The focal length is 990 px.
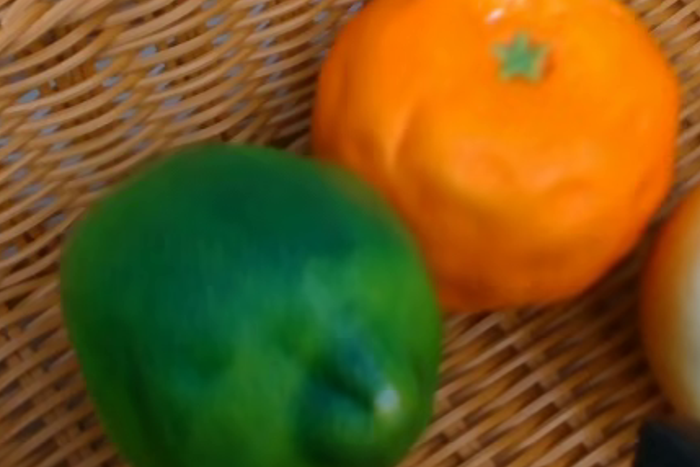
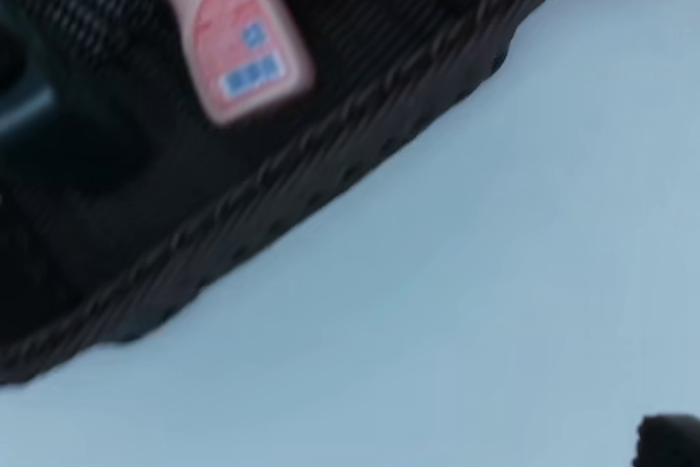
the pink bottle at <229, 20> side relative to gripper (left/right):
Left.
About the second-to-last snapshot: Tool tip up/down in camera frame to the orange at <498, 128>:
Up.
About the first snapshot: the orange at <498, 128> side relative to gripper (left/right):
Right.
